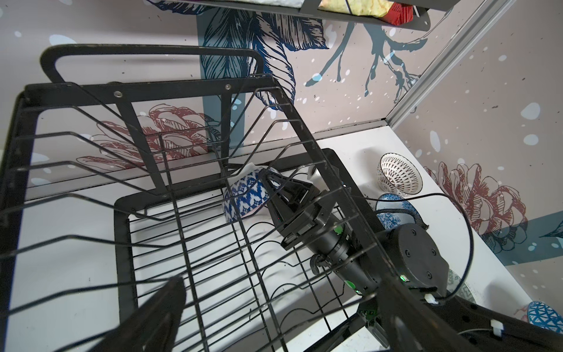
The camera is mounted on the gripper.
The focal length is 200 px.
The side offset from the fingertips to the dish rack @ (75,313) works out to 271 mm to the left.
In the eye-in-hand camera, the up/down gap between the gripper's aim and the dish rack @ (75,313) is 187 mm down.
